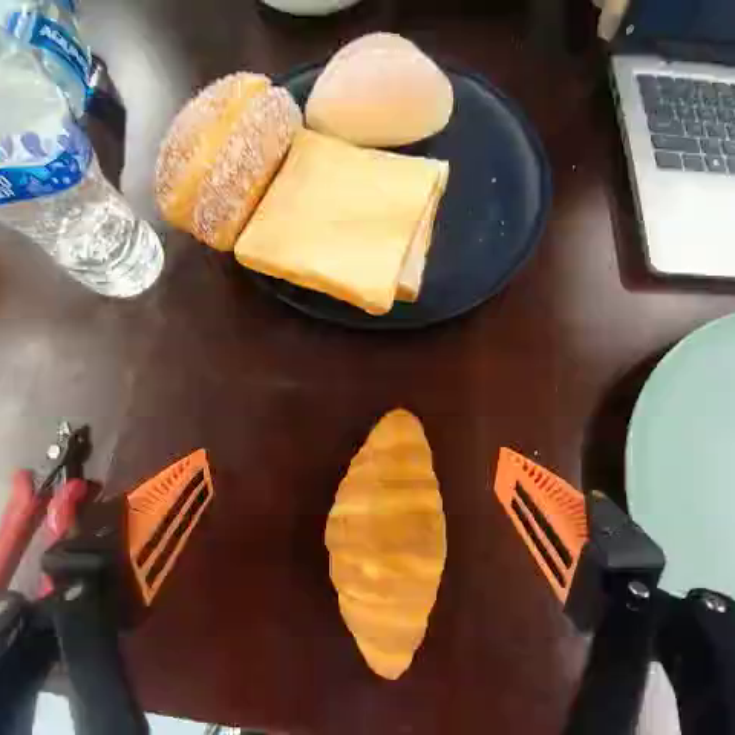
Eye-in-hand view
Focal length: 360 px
To reach the black plate seen at <493, 210>, which way would the laptop seen at <721, 80> need to slide across the image, right or left?
a. left
b. right
a. left
Moving the croissant seen at <385, 529> so it sits at the black plate seen at <493, 210>: farther from the camera, or closer to the camera?
a. closer
b. farther
b. farther
Would the croissant seen at <385, 529> be too wide for fingers opened to 0.041 m?
a. No
b. Yes
b. Yes
relative to the camera, is the croissant seen at <385, 529> farther or closer than the laptop seen at <721, 80>?
a. closer
b. farther
a. closer
